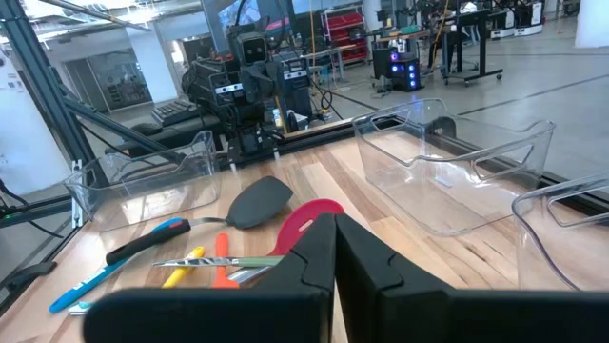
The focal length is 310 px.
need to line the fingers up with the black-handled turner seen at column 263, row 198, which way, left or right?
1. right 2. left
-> 2
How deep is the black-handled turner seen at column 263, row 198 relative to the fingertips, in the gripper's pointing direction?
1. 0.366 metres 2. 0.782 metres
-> 1
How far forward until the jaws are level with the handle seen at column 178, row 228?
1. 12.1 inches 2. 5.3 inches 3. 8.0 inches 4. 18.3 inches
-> 1
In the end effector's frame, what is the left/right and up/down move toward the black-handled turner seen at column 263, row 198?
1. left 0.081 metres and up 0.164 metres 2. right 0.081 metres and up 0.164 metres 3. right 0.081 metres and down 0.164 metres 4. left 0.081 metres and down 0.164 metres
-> 4
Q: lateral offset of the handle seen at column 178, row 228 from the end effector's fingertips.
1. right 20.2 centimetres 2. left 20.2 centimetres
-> 2
